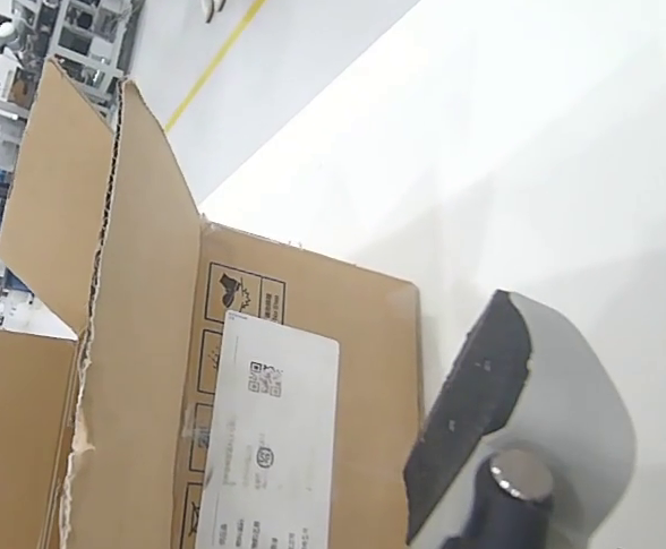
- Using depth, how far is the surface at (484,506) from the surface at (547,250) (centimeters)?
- About 25.0 cm.
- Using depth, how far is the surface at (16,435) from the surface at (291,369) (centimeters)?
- About 33.8 cm.
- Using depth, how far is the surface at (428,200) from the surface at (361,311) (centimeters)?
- About 10.5 cm.
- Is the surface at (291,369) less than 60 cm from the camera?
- Yes.
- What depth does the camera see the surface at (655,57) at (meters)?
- About 0.287 m.
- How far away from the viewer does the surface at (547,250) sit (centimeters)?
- About 30.7 cm.
